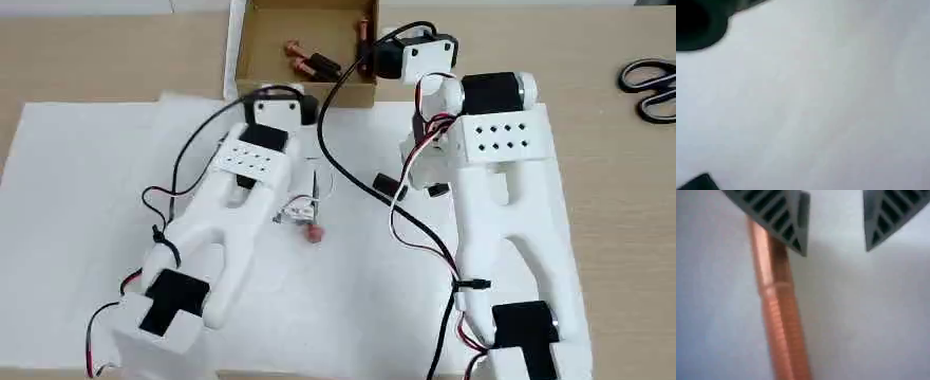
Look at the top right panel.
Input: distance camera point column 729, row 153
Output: 251 millimeters.
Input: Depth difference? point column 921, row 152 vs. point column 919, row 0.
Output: 43 millimeters.
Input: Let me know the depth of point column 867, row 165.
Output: 258 millimeters.
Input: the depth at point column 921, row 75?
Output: 231 millimeters.
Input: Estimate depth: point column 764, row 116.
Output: 240 millimeters.
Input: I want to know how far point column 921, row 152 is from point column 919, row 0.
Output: 136 millimeters.
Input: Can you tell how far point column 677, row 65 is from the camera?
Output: 224 millimeters.
